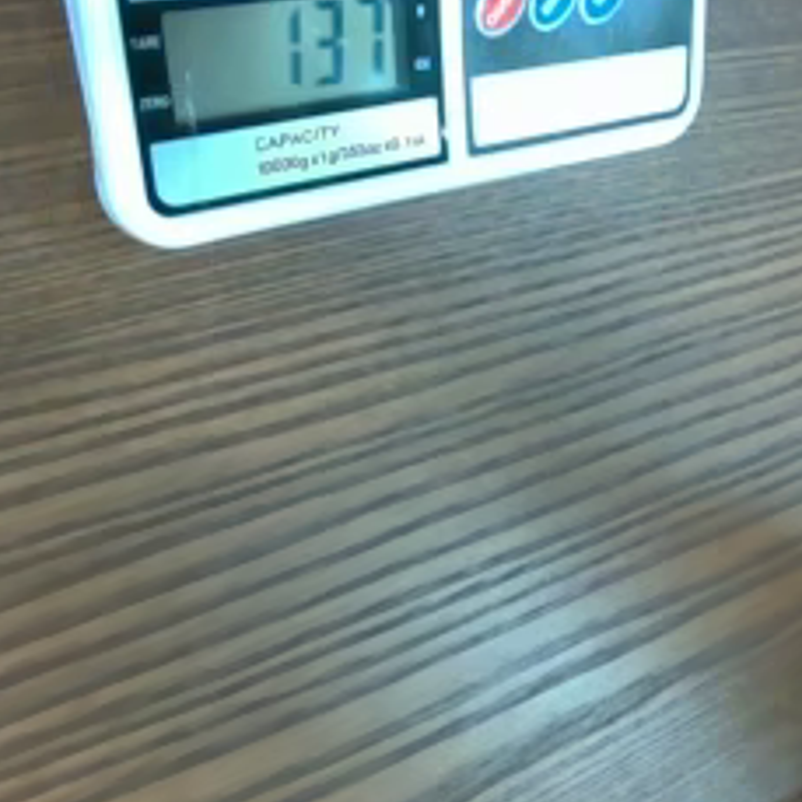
### Robot gripper fingers open to 4 centimeters: is the display narrow enough to fit between them? Reply YES or NO.
YES.

### left or right: which way should the display move to be centred horizontally in the shot?
Right.

